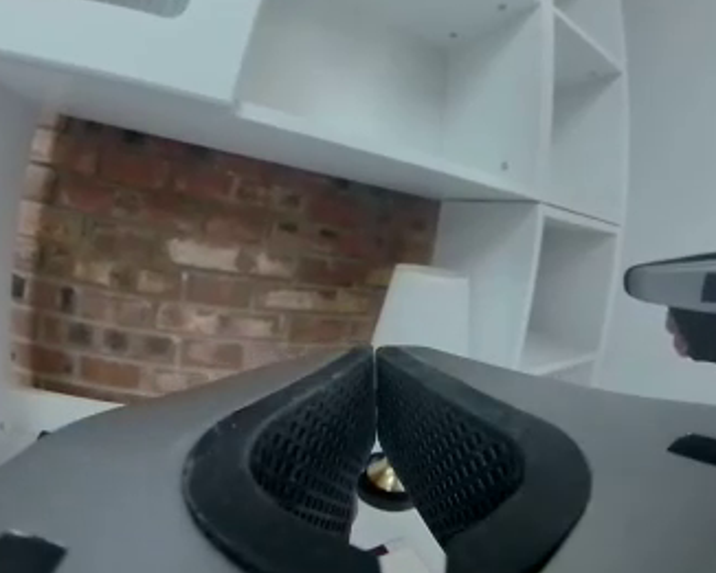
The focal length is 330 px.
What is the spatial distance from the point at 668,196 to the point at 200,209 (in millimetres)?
1102

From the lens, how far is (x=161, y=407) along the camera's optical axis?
3.10 inches

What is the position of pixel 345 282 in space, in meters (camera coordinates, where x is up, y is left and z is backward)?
(0.008, 0.024, -0.666)

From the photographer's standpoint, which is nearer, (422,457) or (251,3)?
(422,457)

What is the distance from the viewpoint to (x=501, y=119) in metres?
0.45

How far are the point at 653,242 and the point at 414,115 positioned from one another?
747 mm

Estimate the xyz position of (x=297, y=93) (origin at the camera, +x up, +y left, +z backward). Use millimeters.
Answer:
(304, 101, -467)

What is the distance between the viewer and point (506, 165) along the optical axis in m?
0.45

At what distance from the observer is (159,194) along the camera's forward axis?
1.597 ft

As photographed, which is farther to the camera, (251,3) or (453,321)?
(453,321)

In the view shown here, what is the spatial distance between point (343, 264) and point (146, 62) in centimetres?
50.0

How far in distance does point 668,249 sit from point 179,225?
1.12 meters

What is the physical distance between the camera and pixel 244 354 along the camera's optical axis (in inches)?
24.36

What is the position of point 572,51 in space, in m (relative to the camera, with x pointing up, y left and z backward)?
(0.421, -0.420, -0.461)

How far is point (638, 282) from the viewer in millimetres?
202

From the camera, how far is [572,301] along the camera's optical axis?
0.64 m

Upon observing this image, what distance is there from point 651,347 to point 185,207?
1125mm

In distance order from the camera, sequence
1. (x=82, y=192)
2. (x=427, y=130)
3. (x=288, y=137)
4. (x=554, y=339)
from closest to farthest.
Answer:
(x=288, y=137)
(x=82, y=192)
(x=427, y=130)
(x=554, y=339)

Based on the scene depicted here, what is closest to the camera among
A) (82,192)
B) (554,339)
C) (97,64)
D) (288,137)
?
(97,64)

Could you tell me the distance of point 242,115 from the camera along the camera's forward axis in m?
0.24

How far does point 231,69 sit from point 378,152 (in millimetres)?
156

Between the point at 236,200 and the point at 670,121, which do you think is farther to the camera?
the point at 670,121

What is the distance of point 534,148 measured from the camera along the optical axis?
406mm
